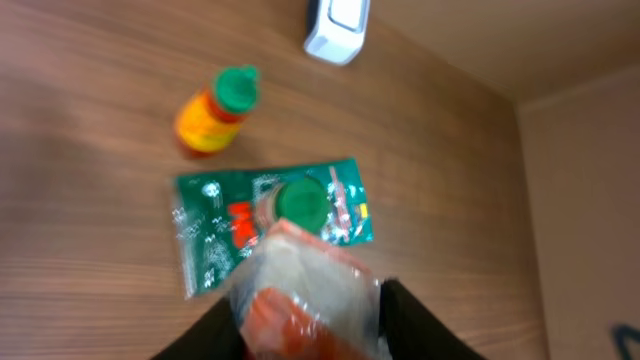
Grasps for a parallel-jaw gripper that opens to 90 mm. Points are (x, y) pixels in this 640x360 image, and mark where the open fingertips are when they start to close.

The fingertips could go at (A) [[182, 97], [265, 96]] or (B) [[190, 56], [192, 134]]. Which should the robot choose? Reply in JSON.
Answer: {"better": "A", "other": "slips"}

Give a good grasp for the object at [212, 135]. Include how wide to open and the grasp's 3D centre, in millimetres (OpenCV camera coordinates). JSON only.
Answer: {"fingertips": [[196, 81], [250, 127]], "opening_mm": 63, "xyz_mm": [-90, -71, 302]}

